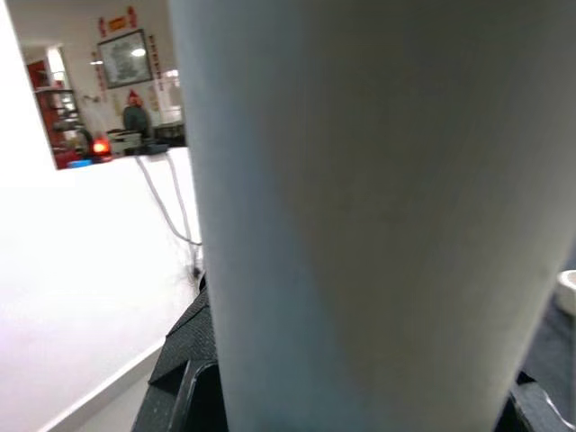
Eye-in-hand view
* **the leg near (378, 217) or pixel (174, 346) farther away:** pixel (174, 346)
